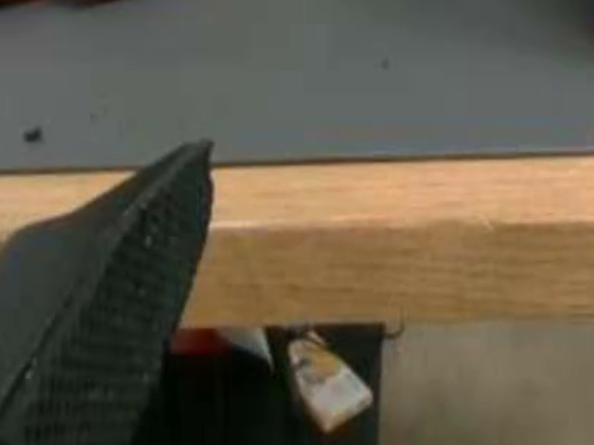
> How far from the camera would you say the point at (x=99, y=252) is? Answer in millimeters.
About 100 mm from the camera.
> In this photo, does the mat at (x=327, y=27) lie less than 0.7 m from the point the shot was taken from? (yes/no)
Yes
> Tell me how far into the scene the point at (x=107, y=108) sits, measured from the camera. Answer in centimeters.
Close to 24.5 cm.
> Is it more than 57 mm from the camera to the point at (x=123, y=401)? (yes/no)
Yes
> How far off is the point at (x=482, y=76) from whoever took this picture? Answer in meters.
About 0.237 m.
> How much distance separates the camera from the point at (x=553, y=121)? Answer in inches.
It's roughly 7.8 in from the lens.
